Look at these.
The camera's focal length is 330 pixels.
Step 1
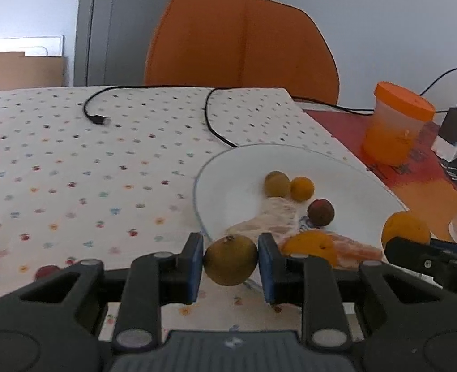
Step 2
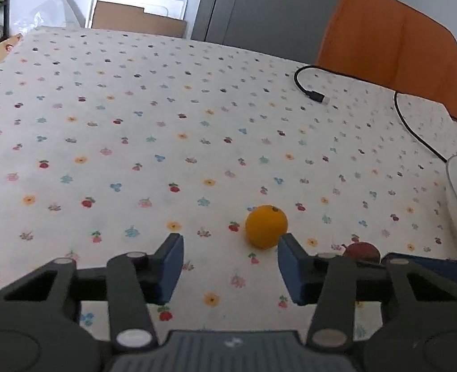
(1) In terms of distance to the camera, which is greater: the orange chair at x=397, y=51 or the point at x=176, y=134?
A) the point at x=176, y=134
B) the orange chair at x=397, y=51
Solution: B
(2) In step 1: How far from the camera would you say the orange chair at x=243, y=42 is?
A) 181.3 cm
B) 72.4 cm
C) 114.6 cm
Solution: B
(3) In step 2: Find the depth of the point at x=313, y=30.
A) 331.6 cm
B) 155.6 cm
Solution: B
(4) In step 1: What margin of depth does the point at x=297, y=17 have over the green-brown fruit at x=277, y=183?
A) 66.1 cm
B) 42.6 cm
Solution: B
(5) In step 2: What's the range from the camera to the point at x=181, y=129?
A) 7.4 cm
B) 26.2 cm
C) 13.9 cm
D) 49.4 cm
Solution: B
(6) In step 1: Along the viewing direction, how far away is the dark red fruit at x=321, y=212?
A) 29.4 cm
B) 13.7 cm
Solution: A
